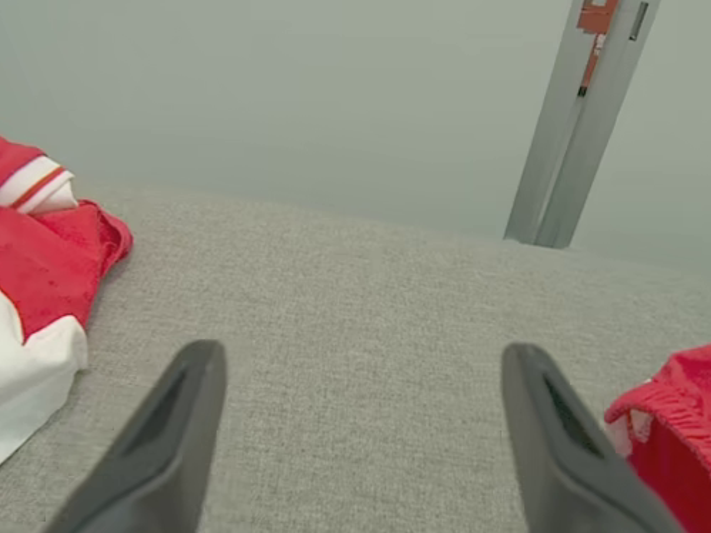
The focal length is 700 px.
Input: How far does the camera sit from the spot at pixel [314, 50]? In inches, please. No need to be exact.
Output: 28 in.
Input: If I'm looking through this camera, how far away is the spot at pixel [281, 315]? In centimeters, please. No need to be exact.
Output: 33 cm.
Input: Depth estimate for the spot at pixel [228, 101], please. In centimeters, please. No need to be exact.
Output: 73 cm.
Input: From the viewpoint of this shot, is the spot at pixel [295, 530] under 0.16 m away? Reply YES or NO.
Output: NO.
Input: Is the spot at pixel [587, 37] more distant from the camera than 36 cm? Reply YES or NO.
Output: YES.
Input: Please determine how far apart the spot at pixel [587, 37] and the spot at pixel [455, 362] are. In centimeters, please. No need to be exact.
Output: 49 cm.
